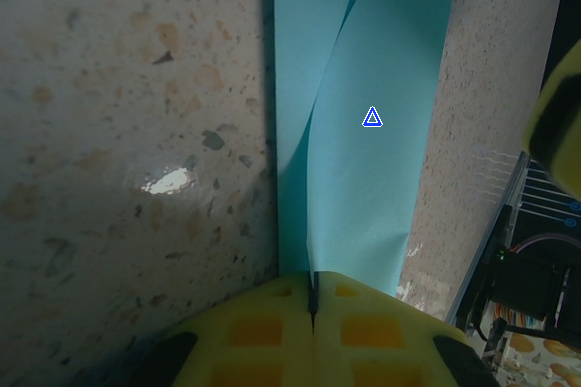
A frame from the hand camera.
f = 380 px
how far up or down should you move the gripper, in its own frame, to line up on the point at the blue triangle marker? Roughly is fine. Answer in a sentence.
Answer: In the gripper's frame, the point at the blue triangle marker sits relative to its pointing line, up or down, at 35 millimeters up.
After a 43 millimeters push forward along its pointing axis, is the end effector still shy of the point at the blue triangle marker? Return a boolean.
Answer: False
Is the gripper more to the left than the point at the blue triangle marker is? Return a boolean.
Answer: True
